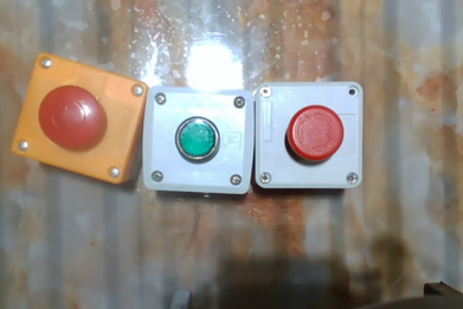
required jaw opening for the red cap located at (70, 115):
0.041 meters
